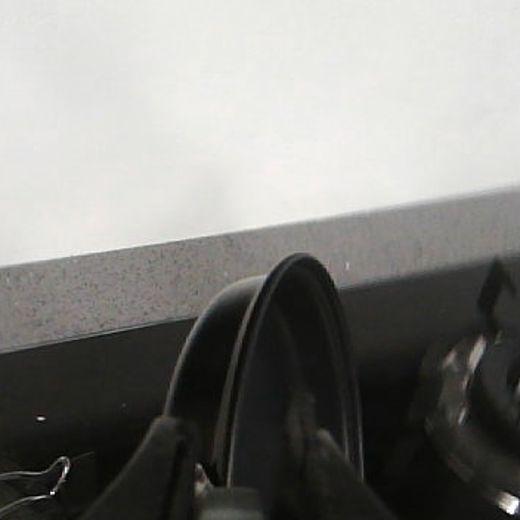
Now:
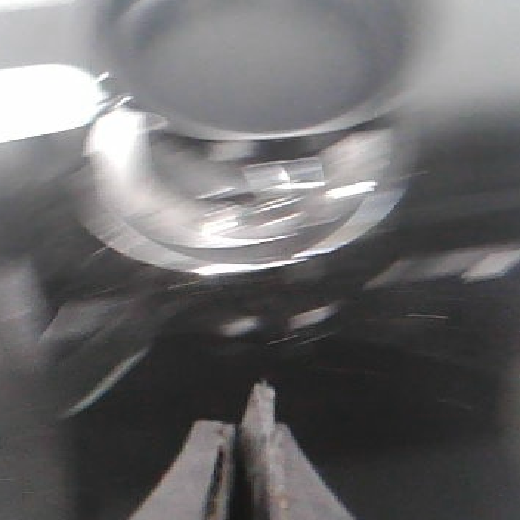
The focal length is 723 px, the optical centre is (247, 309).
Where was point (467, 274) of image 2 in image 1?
out of view
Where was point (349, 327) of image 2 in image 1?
out of view
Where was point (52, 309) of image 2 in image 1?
out of view
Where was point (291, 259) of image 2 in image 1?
out of view
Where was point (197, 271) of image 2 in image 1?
out of view
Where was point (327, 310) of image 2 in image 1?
out of view
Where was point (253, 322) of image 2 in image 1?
out of view
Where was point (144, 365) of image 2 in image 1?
out of view
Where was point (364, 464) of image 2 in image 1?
out of view
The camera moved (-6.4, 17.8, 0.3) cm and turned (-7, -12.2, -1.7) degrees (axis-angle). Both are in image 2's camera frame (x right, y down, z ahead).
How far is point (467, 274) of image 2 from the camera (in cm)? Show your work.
In image 1: out of view, so can't triangulate
Depth ≈ 37.3 cm
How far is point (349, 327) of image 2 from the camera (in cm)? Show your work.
In image 1: out of view, so can't triangulate
Depth ≈ 35.2 cm
